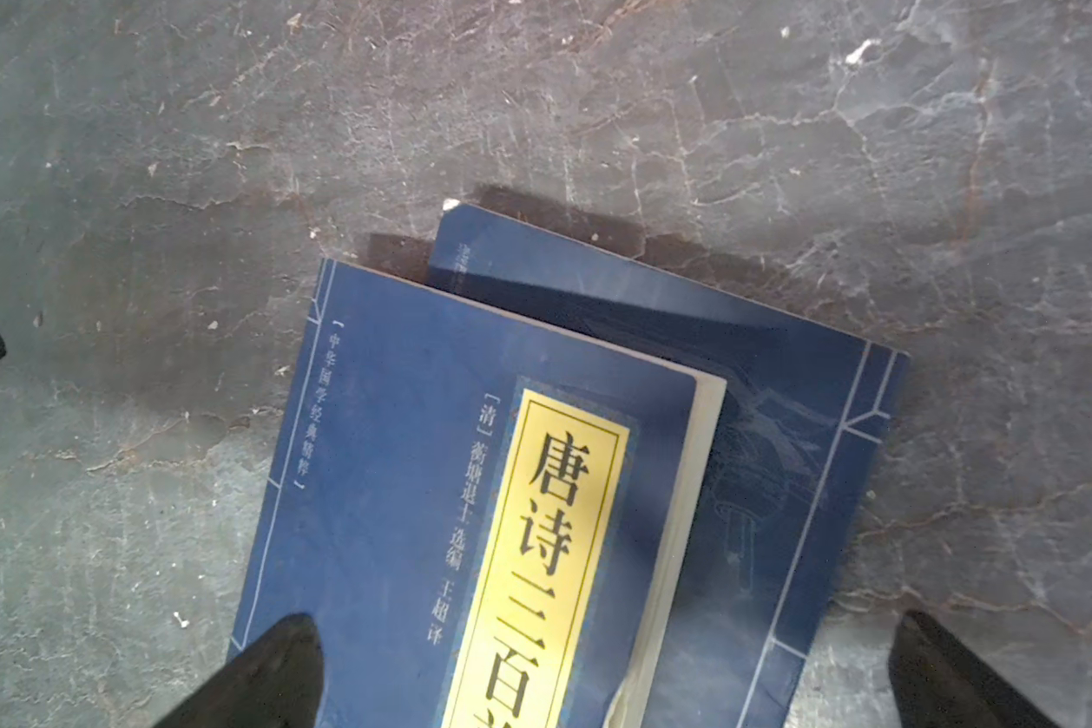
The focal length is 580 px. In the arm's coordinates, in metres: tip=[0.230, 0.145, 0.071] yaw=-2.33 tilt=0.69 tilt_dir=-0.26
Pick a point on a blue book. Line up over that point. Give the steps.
Blue book: at (811, 382)
Going straight down, the gripper lands at: (680, 588)
Gap right in the picture ≈ 0.030 m
Gap up in the picture ≈ 0.045 m
Picture right, in the arm's axes = (cos(yaw), sin(yaw)) = (cos(-2.33), sin(-2.33)) = (-0.688, -0.725)
Picture up, in the arm's axes = (-sin(yaw), cos(yaw)) = (0.725, -0.688)
Move = gap right × picture right + gap up × picture up = 0.030 × (-0.688, -0.725) + 0.045 × (0.725, -0.688) = (0.012, -0.053) m
Target = tip + move = (0.230, 0.145) + (0.012, -0.053) = (0.242, 0.092) m
Distance to move = √(0.012² + (-0.053)²) = 0.054 m
Lined up already (within 0.02 m)? 0.054 ≥ 0.02, so no
